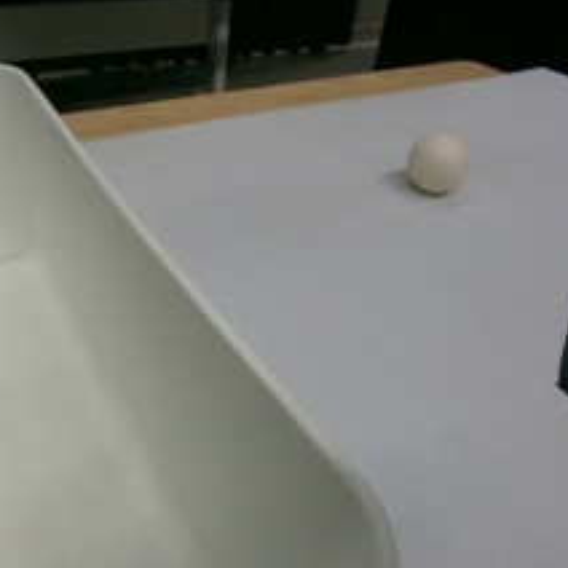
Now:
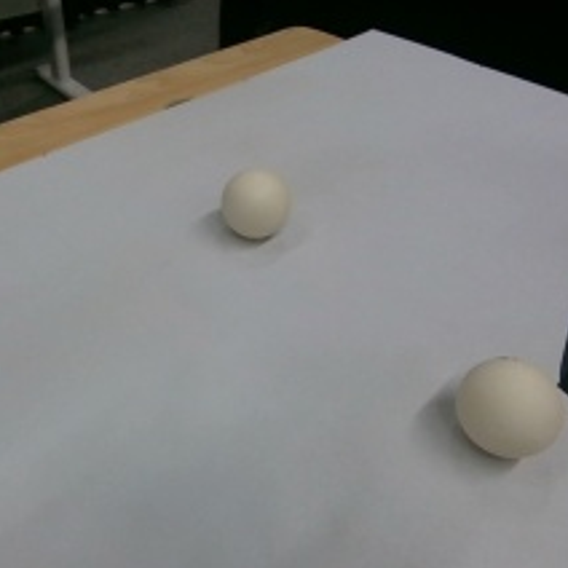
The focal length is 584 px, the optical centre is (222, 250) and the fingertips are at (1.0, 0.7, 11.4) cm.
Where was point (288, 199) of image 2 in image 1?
[466, 164]
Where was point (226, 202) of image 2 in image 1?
[413, 157]
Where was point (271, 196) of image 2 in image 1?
[455, 156]
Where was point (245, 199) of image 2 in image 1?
[431, 155]
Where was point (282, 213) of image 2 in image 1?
[460, 174]
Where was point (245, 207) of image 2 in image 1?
[430, 162]
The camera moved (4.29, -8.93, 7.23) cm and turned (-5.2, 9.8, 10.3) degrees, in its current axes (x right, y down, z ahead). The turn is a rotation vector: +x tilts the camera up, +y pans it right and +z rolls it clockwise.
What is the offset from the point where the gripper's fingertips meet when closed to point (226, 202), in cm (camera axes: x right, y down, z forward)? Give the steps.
Match in image 1: (413, 157)
Lens distortion: small
Corrected for the turn = (413, 157) rotated by (5.2, -9.8, -10.3) degrees = (287, 83)
Disparity in y = 83 - 202 = -119 px
Pixels from centre = 83 - 250 = -167 px
Depth = (focal length * move down - pixels from centre * move ahead) / disparity = (584 * (-8.93) - (-167) * 7.23) / (-119) = (-5215.12 - (-1207.41)) / (-119) = -4007.71 / (-119) = 33.7 cm
Right of the camera = (x - centre x) * depth / focal length = (226 - 222) * 33.7 / 584 = 0.2 cm
Down from the camera = (y - centre y) * depth / focal length = (202 - 250) * 33.7 / 584 = -2.8 cm
From the fingertips = (right, down, depth) - fingertips = (0.2, -2.8, 33.7) - (1.0, 0.7, 11.4) = (-0.8, -3.5, 22.3) cm
Is that point where the fingertips would close? no
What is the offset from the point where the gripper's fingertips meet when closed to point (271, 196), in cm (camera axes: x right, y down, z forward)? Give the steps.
Match in image 1: (455, 156)
Lens distortion: small
Corrected for the turn = (455, 156) rotated by (5.2, -9.8, -10.3) degrees = (325, 76)
Disparity in y = 76 - 196 = -120 px
Pixels from centre = 76 - 250 = -174 px
Depth = (focal length * move down - pixels from centre * move ahead) / disparity = (584 * (-8.93) - (-174) * 7.23) / (-120) = (-5215.12 - (-1258.02)) / (-120) = -3957.1 / (-120) = 33.0 cm
Right of the camera = (x - centre x) * depth / focal length = (271 - 222) * 33.0 / 584 = 2.8 cm
Down from the camera = (y - centre y) * depth / focal length = (196 - 250) * 33.0 / 584 = -3.1 cm
From the fingertips = (right, down, depth) - fingertips = (2.8, -3.1, 33.0) - (1.0, 0.7, 11.4) = (1.8, -3.8, 21.6) cm
Is that point where the fingertips would close? no
